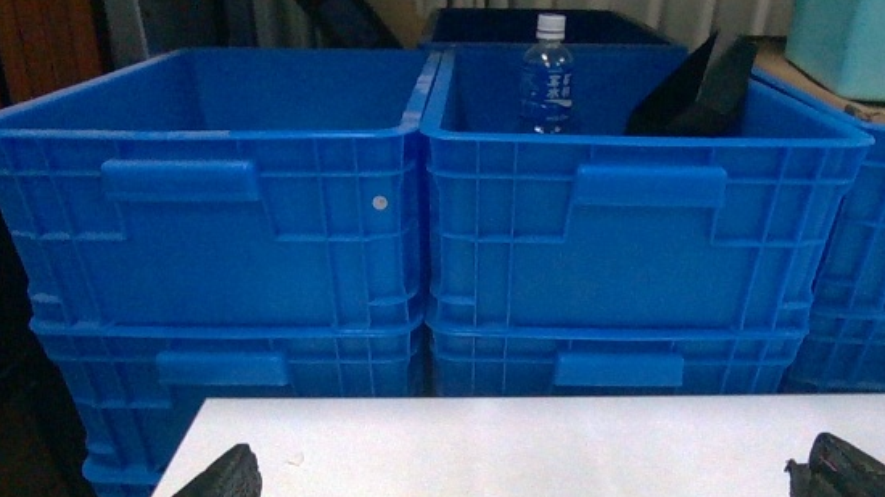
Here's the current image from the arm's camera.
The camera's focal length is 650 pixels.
The separation between the fingertips and the large crate seen at (x=192, y=187) measures 41 cm.
